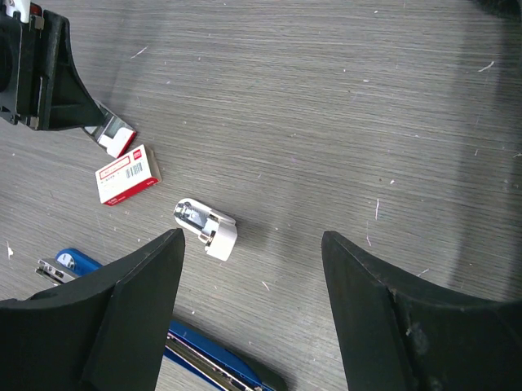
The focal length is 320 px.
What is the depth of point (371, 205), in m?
0.259
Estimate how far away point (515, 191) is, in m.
0.227
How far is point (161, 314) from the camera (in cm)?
11.7
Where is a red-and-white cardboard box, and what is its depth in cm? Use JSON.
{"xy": [133, 173], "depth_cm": 32.4}
